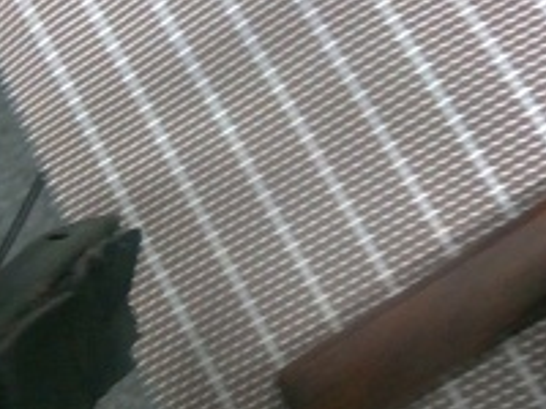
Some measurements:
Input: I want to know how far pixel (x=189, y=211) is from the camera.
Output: 11.8 cm
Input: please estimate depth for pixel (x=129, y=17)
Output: 12.6 cm
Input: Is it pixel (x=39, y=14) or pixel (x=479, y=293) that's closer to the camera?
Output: pixel (x=479, y=293)
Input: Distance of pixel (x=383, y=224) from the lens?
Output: 10.9 cm
